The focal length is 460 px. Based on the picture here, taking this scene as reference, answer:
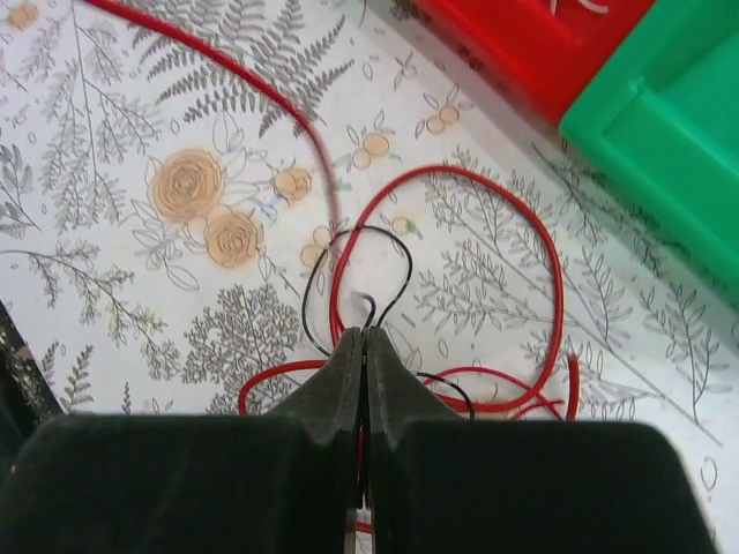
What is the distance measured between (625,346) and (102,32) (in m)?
0.321

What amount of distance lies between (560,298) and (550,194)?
0.047m

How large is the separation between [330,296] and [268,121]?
0.097 meters

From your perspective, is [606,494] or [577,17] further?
[577,17]

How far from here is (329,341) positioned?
198mm

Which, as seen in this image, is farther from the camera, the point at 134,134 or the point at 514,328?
the point at 134,134

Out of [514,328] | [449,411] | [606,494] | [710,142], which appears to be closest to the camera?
[606,494]

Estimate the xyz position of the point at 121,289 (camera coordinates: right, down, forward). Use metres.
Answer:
(-0.123, 0.003, 0.223)

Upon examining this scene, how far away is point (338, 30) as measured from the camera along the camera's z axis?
9.18 inches

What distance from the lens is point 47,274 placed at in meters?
0.232

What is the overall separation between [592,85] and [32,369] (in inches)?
11.41

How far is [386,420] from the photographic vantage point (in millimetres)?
76

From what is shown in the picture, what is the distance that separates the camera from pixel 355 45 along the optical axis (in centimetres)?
23.0

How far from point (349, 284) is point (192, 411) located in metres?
0.091

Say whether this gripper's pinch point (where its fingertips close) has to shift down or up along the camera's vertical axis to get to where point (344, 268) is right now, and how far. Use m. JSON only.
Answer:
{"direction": "up", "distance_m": 0.025}

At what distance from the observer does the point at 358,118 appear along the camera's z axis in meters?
0.220

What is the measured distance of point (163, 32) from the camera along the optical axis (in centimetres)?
25.4

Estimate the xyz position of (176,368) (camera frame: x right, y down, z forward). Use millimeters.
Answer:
(-89, 40, 208)

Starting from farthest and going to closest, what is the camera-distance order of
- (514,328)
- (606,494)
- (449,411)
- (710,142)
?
1. (514,328)
2. (710,142)
3. (449,411)
4. (606,494)

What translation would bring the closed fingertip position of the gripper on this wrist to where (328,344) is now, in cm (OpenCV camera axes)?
(-1.7, 0.8, 4.9)

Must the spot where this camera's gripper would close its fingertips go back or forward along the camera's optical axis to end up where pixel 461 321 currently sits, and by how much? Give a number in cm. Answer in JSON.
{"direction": "forward", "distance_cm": 4.1}

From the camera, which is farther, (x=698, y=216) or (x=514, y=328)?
(x=514, y=328)

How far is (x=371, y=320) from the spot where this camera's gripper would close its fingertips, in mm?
48

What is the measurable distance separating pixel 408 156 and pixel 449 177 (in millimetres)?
22

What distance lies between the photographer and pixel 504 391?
0.595 feet

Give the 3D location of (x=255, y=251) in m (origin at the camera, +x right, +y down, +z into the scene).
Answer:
(-0.054, -0.015, 0.214)

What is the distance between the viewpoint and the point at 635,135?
155mm
